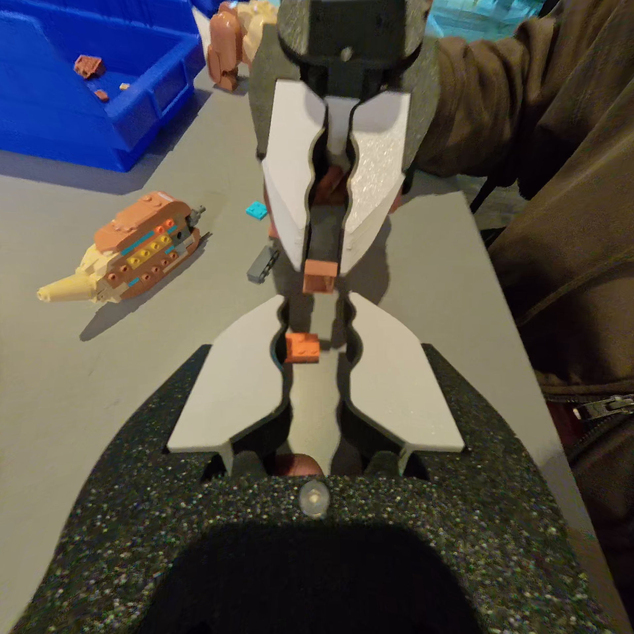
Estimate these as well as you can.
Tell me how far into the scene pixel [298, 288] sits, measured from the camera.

Pixel [298, 288] sits about 0.207 m away.

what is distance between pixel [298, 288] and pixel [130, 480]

About 0.163 m.

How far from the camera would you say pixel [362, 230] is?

The depth is 0.128 m.

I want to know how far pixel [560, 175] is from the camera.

0.214 m from the camera.

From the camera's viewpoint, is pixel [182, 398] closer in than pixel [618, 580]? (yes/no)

Yes.

